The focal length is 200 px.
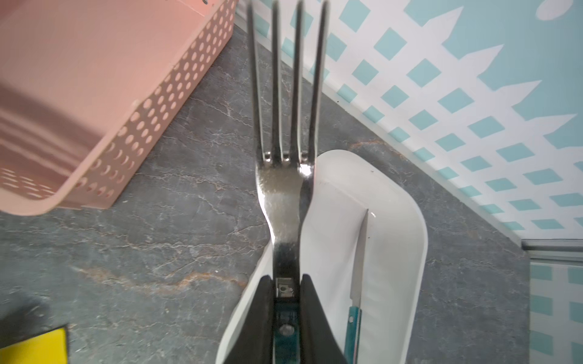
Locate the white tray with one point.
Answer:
[405, 220]

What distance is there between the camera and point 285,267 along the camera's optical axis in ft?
0.270

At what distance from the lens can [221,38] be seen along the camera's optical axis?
0.864 ft

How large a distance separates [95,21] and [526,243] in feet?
2.624

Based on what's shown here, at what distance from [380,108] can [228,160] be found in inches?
10.70

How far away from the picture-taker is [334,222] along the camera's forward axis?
0.902ft

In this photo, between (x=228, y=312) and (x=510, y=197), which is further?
(x=510, y=197)

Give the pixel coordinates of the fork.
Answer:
(282, 195)

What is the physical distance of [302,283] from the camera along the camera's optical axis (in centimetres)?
8.5

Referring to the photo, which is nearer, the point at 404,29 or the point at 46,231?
the point at 46,231

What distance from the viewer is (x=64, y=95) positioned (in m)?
0.217

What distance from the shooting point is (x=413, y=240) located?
0.244 metres

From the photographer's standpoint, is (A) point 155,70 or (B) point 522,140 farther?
(B) point 522,140

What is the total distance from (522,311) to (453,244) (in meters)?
0.168

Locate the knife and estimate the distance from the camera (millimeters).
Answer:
(362, 252), 268 millimeters

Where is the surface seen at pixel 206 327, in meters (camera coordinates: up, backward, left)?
(-0.145, -0.207, 0.081)

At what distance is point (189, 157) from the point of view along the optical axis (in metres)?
0.241

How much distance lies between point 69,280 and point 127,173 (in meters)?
0.100

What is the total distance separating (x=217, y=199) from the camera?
0.240 metres

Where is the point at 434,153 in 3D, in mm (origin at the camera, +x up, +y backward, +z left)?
(36, -371, -269)
